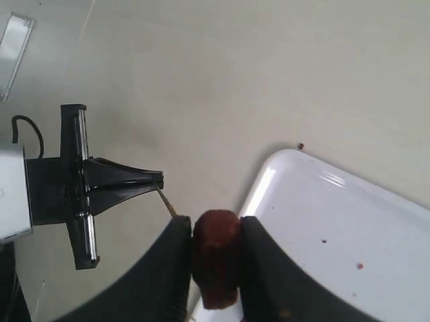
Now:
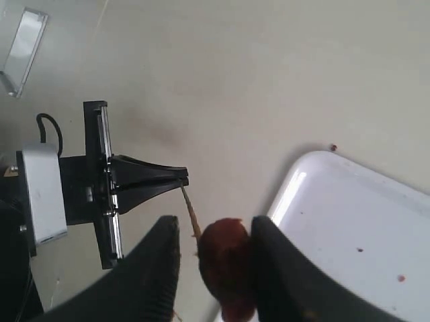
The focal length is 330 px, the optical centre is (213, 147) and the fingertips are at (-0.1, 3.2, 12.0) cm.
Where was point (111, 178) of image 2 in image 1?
[84, 180]
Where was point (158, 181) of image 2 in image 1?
[133, 184]
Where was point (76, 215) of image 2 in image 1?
[46, 215]
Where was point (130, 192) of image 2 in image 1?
[104, 194]
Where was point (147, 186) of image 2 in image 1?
[122, 189]
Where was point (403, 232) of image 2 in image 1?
[361, 223]
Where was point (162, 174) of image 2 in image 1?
[138, 177]
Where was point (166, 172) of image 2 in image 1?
[143, 175]
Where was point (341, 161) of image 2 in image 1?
[307, 158]
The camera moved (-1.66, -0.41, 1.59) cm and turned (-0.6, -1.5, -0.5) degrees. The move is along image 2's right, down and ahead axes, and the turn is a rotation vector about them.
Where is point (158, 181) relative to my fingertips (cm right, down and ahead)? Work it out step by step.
In image 1: (133, 184)
Lens distortion: small
With the camera's turn undone = (133, 184) rotated by (0.6, 1.5, 0.5) degrees = (142, 180)
Disparity in x = 142 - 158 = -16 px
Pixels from centre = 142 - 213 = -71 px
Depth = (focal length * move right - pixels from centre * move ahead) / disparity = (330 * (-1.66) - (-71) * 1.59) / (-16) = (-547.8 - (-112.89)) / (-16) = -434.91 / (-16) = 27.2 cm
Right of the camera = (x - centre x) * depth / focal length = (158 - 213) * 27.2 / 330 = -4.5 cm
Down from the camera = (y - centre y) * depth / focal length = (181 - 147) * 27.2 / 330 = 2.8 cm
Offset = (right, down, depth) - fingertips = (-4.5, 2.8, 27.2) - (-0.1, 3.2, 12.0) = (-4.4, -0.4, 15.2) cm
Is that point where the fingertips would close? no
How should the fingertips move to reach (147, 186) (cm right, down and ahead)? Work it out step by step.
In image 1: (122, 189)
Lens distortion: small
With the camera's turn undone = (122, 189) rotated by (0.6, 1.5, 0.5) degrees = (131, 184)
Disparity in x = 131 - 147 = -16 px
Pixels from centre = 131 - 213 = -82 px
Depth = (focal length * move right - pixels from centre * move ahead) / disparity = (330 * (-1.66) - (-82) * 1.59) / (-16) = (-547.8 - (-130.38)) / (-16) = -417.42 / (-16) = 26.1 cm
Right of the camera = (x - centre x) * depth / focal length = (147 - 213) * 26.1 / 330 = -5.2 cm
Down from the camera = (y - centre y) * depth / focal length = (186 - 147) * 26.1 / 330 = 3.1 cm
Offset = (right, down, depth) - fingertips = (-5.2, 3.1, 26.1) - (-0.1, 3.2, 12.0) = (-5.1, -0.1, 14.1) cm
Is that point where the fingertips would close? no
